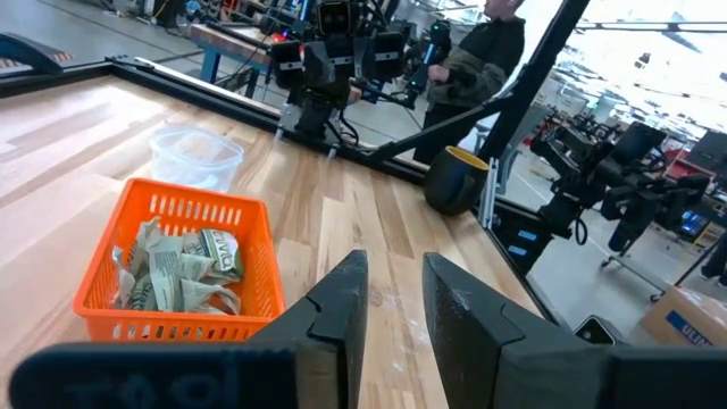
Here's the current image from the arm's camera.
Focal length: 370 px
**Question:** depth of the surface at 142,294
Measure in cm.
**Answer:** About 23.3 centimeters from the camera.

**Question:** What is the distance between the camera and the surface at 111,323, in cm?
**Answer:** The depth is 19.3 centimeters.

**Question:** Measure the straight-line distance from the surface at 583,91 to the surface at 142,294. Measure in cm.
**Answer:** About 463.3 centimeters, straight-line.

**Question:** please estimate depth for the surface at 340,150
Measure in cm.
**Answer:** Roughly 72.1 centimeters from the viewpoint.

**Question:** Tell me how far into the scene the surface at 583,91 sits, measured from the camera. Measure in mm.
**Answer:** About 3921 millimeters from the camera.

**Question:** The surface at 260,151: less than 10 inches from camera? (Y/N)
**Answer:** N.

